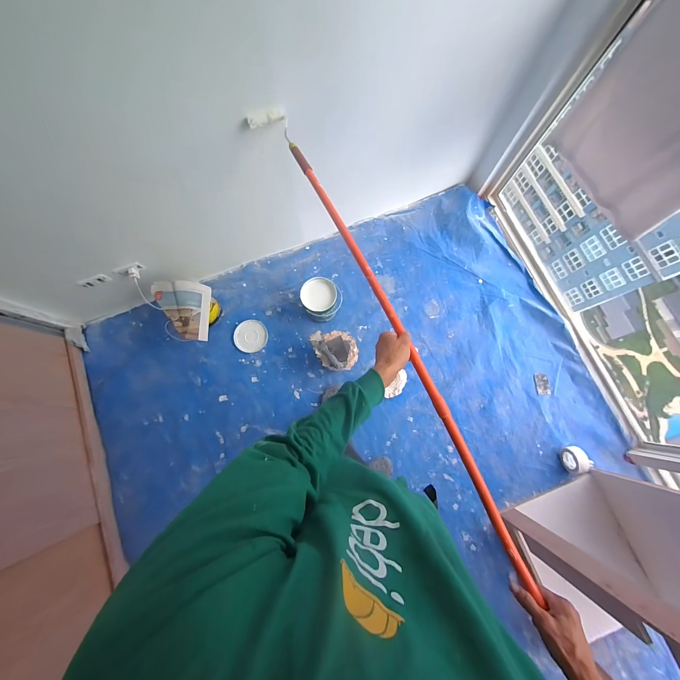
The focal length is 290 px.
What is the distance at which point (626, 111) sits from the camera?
0.938 m

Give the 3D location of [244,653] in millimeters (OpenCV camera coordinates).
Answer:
(-47, 155, 143)

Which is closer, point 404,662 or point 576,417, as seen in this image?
point 404,662

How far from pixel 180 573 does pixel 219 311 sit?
147.7 cm

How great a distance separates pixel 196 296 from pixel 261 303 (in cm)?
33.5

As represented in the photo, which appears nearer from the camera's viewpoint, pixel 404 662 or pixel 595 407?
pixel 404 662

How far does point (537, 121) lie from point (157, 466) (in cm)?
224.0

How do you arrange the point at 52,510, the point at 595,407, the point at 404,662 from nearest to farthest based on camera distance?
1. the point at 404,662
2. the point at 52,510
3. the point at 595,407

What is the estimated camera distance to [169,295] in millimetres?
1269

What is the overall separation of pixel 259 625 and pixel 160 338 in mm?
1603

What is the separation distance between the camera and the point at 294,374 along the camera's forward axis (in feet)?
4.762

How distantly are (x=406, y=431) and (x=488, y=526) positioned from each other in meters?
0.523

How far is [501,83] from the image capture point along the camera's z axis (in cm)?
120.2

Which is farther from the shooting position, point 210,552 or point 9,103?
point 9,103

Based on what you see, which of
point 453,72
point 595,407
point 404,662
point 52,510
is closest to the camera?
point 404,662

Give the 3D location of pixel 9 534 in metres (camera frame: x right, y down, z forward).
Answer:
(-1.025, 0.604, 0.894)

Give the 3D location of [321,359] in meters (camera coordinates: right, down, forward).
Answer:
(-0.082, 0.087, 1.265)

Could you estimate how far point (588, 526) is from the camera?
4.532 feet

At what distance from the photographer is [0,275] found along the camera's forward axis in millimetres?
1132

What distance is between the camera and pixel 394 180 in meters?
1.603

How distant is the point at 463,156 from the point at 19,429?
224.9cm

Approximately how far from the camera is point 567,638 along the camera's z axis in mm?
433

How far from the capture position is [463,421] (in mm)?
1398
